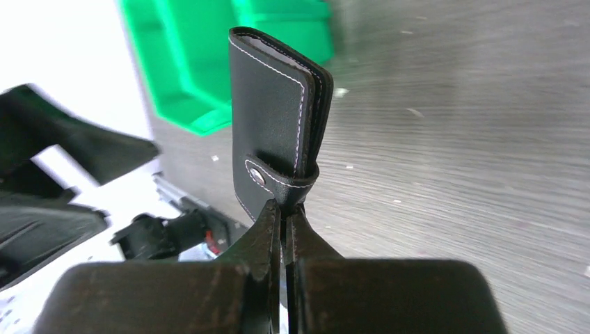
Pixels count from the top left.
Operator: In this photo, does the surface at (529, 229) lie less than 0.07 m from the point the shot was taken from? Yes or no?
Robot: No.
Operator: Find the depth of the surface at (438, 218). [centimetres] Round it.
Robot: 21 cm.
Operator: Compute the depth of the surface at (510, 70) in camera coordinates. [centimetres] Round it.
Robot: 15 cm.
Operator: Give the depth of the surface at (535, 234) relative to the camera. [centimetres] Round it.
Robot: 17 cm.
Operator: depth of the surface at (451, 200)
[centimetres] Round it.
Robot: 20 cm.
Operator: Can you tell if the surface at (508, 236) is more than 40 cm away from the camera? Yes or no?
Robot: No.
